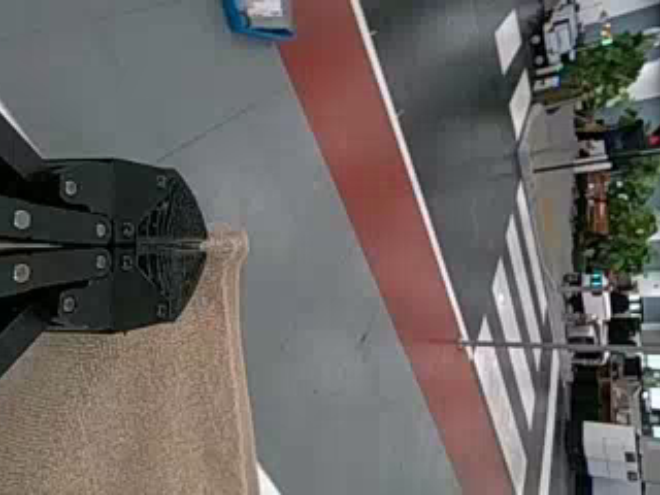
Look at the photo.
For the log: distance between the towel at (x=124, y=411) and the surface at (x=465, y=149) (meters)? No need to be exact.
Answer:
About 4.1 m.
the depth at the towel at (x=124, y=411) (meters)? No need to be exact.
Answer:
About 0.4 m.
I'd like the distance from the camera to the surface at (x=514, y=67). I need it in meters. No need to be exact.
Answer:
About 6.6 m.
Give me the range from the camera to the surface at (x=382, y=324). I need it in meters. No need to be exact.
Answer:
About 2.5 m.
Relative to the camera, is the surface at (x=93, y=120) nearer than the surface at (x=452, y=221)?
Answer:
Yes.
What's the distance from my viewpoint to the surface at (x=159, y=81) (meters)? No need to be exact.
Answer:
About 1.4 m.
